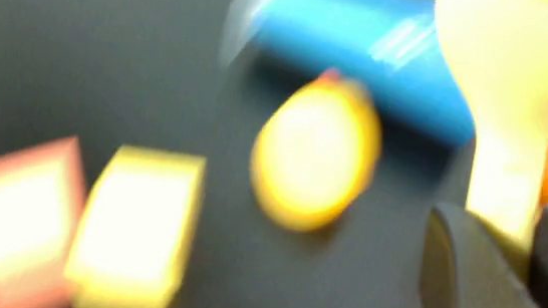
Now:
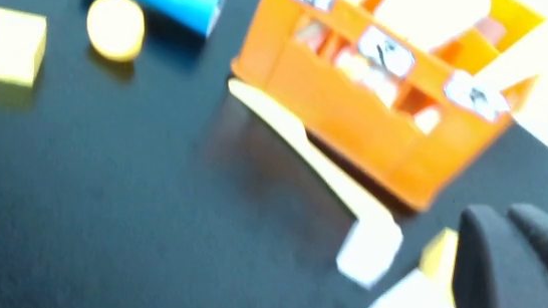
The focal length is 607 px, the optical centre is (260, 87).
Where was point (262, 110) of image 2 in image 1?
out of view
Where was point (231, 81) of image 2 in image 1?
hidden
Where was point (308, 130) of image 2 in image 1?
out of view
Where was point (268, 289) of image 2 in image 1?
out of view
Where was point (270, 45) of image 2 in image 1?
out of view
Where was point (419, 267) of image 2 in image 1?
out of view
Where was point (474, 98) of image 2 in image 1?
out of view
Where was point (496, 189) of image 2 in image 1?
out of view
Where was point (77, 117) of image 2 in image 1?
out of view
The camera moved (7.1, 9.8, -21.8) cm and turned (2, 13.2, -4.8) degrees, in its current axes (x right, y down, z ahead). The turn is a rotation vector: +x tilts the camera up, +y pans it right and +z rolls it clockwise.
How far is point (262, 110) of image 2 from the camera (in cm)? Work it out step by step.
Match in image 1: out of view, so can't triangulate
Depth by eye: about 51.0 cm
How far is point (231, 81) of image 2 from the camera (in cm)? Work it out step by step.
Match in image 1: hidden, so can't triangulate
Depth by eye: about 52.2 cm
